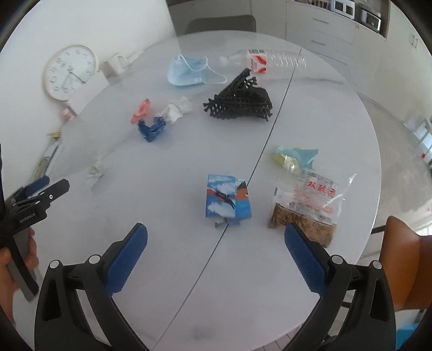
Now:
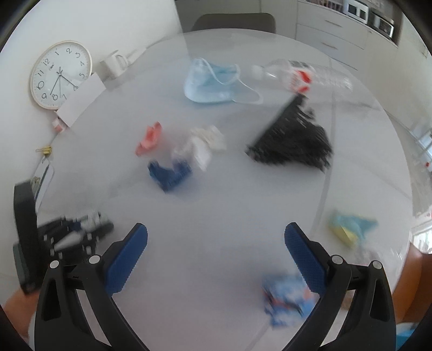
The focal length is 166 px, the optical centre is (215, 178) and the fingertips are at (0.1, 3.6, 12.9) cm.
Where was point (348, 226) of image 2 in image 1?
[288, 154]
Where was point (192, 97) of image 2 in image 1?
[174, 82]
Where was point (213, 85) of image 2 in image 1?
[190, 74]
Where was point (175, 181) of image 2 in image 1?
[154, 131]
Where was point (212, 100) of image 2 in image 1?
[189, 83]
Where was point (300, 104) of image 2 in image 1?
[247, 76]
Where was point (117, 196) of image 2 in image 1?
[114, 152]
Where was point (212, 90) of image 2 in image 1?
[189, 77]
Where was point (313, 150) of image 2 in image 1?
[255, 104]
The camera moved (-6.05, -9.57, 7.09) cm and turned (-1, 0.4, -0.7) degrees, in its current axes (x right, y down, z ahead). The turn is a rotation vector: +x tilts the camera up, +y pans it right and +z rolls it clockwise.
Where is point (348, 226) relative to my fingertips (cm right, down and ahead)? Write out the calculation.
Same point in image 1: (288, 154)
Lens distortion: too large to triangulate
Depth: about 14.8 cm
Right of the camera: about 16.3 cm
Down from the camera: about 5.8 cm
From the fingertips = (right, down, depth) - fingertips = (16.3, 5.8, 14.8) - (0.1, 3.6, 12.9) = (16.2, 2.2, 1.9) cm
If I closed now, would that point be between the fingertips? no
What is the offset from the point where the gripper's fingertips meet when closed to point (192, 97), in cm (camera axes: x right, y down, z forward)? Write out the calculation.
Same point in image 1: (174, 82)
Lens distortion: too large to triangulate
Depth: about 27.8 cm
Right of the camera: about -4.3 cm
Down from the camera: about -14.9 cm
From the fingertips = (right, down, depth) - fingertips = (-4.3, -14.9, 27.8) - (0.1, 3.6, 12.9) = (-4.4, -18.5, 14.9) cm
If I closed now, would that point be between the fingertips? no
